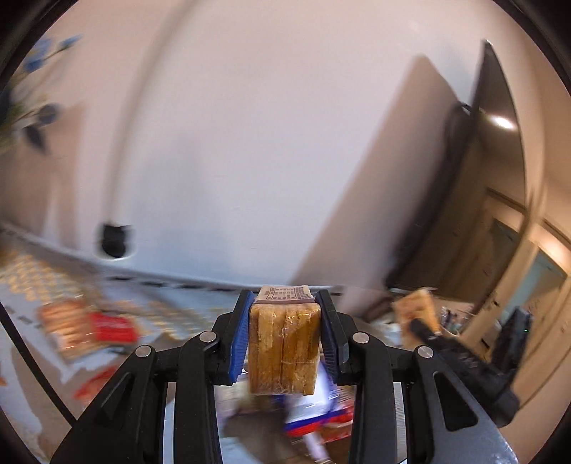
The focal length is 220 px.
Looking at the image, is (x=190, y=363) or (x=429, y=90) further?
(x=429, y=90)

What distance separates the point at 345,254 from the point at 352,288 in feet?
0.345

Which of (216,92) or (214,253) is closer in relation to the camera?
(216,92)

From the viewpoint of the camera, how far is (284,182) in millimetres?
285

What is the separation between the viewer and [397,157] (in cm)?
31.8

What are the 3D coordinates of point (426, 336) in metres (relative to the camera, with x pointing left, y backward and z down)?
(-0.150, -0.177, 0.103)

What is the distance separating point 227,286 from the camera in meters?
0.249

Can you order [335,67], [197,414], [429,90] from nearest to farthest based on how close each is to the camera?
[197,414] → [335,67] → [429,90]

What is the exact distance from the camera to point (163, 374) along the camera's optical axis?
0.062 meters

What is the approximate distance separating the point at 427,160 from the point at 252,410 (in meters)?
0.490

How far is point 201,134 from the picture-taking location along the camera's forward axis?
8.72 inches

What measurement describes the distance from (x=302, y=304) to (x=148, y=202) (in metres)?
0.235

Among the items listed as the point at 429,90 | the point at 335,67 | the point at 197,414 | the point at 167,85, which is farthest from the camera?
the point at 429,90

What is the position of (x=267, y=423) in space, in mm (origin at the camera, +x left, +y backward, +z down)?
(20, -193, 225)

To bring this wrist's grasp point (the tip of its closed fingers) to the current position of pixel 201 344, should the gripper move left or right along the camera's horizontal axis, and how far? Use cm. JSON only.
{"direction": "left", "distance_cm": 3.1}

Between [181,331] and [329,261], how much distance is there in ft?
0.879

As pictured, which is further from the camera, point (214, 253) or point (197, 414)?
point (214, 253)

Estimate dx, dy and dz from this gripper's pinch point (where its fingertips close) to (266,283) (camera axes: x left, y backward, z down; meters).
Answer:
(0.029, -0.231, 0.041)

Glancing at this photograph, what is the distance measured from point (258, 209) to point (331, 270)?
7.42 inches

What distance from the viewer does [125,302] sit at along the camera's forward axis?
19.1 cm

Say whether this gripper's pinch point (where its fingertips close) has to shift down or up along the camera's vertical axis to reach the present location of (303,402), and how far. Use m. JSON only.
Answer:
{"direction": "down", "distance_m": 0.119}

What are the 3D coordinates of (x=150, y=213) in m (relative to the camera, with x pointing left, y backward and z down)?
(0.172, -0.244, -0.032)

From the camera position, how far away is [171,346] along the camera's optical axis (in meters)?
0.222

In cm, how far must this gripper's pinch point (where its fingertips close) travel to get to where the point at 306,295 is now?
1.5

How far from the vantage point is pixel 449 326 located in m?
0.385

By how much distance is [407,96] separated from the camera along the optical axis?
10.36 inches

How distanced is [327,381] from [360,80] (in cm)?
37.6
